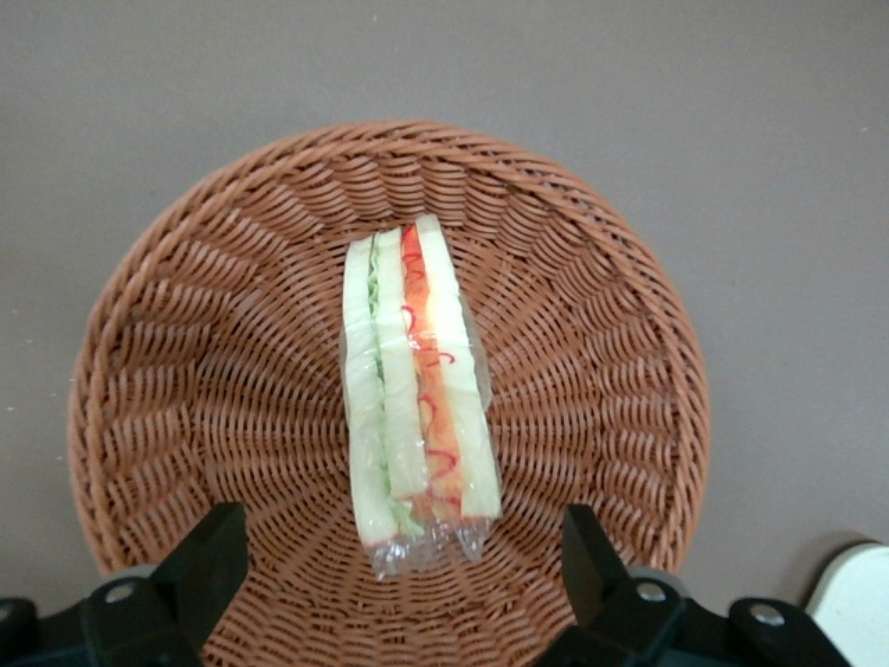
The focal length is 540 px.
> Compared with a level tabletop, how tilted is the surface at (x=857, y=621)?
around 0 degrees
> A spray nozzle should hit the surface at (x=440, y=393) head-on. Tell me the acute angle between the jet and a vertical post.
around 42 degrees
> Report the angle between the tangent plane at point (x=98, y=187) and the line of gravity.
around 90 degrees
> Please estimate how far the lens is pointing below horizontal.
around 85 degrees
